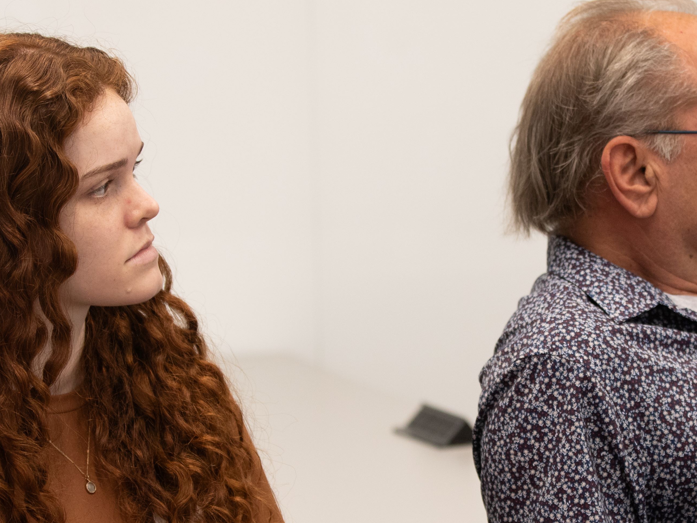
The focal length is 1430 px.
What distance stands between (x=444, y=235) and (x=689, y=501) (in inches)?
93.3

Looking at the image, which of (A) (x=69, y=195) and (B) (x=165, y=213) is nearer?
(A) (x=69, y=195)

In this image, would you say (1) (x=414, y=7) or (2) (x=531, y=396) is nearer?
(2) (x=531, y=396)

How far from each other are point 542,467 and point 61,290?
19.4 inches

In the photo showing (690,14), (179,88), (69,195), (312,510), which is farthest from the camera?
(179,88)

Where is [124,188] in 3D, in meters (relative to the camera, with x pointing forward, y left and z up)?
(1.38, 0.21, 0.07)

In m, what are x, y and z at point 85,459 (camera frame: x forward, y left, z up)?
(1.39, 0.25, -0.19)

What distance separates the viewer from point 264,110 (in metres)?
3.63

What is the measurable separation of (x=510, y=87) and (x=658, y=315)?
2.30 meters

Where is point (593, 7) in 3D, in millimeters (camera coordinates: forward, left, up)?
(1727, -293, 302)

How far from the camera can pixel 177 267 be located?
362 cm

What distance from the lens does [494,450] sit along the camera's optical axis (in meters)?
1.44

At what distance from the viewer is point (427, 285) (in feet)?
12.3

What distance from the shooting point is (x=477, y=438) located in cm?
149

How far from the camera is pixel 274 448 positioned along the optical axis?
8.64ft

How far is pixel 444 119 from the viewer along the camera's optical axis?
12.3 feet

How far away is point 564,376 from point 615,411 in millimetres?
63

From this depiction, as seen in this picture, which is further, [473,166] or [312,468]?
[473,166]

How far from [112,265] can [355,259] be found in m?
2.37

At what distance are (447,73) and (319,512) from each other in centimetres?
188

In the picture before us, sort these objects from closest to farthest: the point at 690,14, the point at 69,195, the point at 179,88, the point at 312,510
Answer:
1. the point at 69,195
2. the point at 690,14
3. the point at 312,510
4. the point at 179,88

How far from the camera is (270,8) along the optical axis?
3.63 meters

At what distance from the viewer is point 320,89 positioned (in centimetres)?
368
